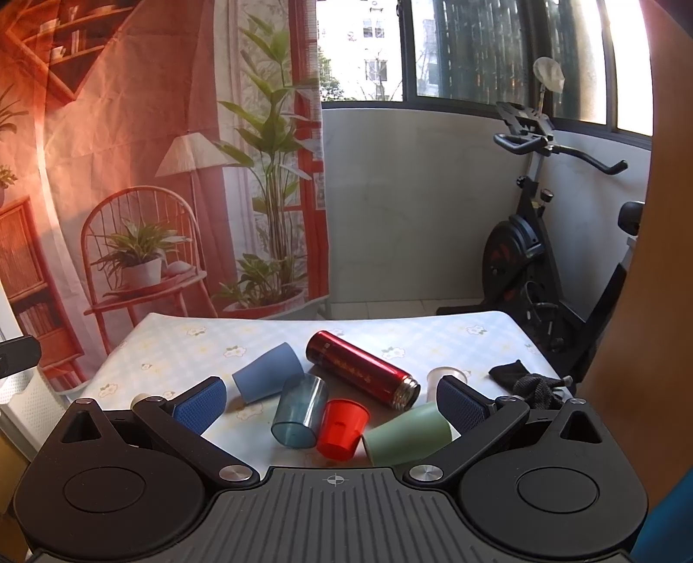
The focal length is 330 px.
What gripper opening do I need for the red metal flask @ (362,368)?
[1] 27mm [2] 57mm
2

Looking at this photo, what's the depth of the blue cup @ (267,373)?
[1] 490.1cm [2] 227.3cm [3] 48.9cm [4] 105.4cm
3

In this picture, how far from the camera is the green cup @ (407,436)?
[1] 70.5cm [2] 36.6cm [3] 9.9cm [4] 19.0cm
2

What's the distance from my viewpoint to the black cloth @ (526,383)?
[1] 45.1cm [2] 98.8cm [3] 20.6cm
1

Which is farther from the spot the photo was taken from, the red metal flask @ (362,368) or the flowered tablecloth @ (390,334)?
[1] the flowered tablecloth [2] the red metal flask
1

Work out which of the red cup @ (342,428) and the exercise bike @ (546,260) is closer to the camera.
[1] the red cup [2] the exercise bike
1

